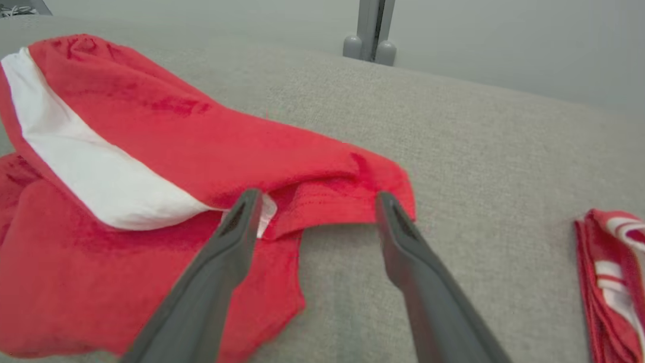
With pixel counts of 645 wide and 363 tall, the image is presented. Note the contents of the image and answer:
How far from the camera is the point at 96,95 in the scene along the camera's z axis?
19.5 cm

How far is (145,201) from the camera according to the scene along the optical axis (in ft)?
0.47

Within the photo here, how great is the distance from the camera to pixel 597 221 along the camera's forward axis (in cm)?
17.4

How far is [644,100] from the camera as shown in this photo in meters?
0.48

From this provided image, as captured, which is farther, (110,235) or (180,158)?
(180,158)

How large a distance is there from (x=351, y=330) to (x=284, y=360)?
39mm

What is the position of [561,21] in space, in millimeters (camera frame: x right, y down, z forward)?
(378, -254, 444)

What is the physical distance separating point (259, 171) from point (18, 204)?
0.413 feet

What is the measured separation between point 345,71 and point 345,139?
0.12 m

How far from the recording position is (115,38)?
36.5 centimetres

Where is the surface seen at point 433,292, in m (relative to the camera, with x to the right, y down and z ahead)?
(0.027, 0.026, 0.069)

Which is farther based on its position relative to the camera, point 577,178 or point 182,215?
point 577,178

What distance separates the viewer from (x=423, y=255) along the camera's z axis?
0.08m

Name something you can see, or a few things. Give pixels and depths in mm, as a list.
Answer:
- shorts [151,150]: 175 mm

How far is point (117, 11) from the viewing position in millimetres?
755

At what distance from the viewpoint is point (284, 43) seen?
0.65 metres

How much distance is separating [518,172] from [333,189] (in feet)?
0.53

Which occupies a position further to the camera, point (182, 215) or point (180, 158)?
point (180, 158)
